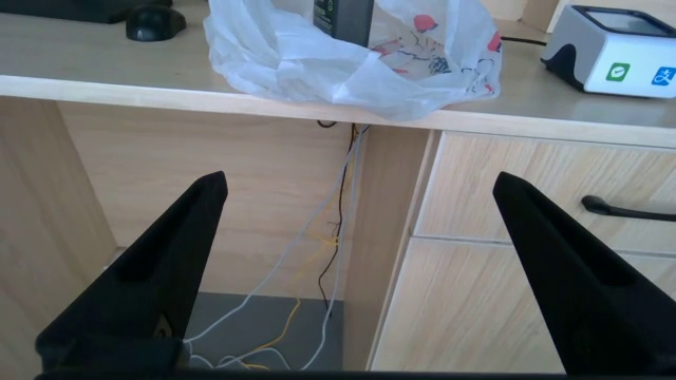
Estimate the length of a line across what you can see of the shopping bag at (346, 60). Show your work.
True span ≈ 28.8 cm
Opposite edges: (209, 60), (502, 60)
Span in pixels = 502 - 209 = 293 px
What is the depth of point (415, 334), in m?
0.516
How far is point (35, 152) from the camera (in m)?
0.747
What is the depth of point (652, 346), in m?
0.064
